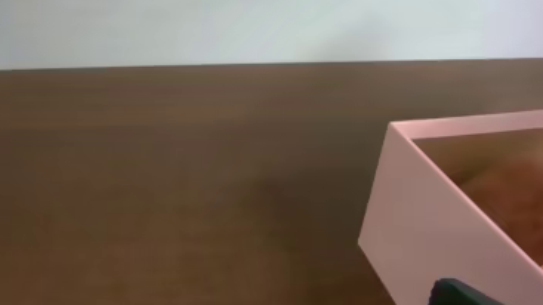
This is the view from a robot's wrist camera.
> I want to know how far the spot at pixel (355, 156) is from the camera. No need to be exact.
46 centimetres.
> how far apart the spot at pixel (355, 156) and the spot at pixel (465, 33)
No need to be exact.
32 centimetres.
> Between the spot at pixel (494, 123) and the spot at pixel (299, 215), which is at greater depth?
The spot at pixel (299, 215).
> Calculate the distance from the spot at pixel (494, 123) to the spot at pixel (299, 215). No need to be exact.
15 centimetres.
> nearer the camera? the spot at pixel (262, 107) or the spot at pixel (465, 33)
The spot at pixel (262, 107).
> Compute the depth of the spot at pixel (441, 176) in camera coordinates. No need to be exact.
27 centimetres.
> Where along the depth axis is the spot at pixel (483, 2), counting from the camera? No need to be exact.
65 centimetres.
